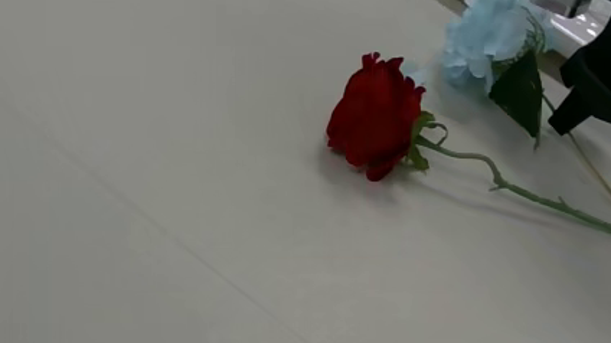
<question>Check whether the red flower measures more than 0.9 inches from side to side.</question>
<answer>yes</answer>
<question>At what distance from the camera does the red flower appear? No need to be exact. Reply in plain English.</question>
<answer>The photo places the red flower at a depth of 16 inches.</answer>
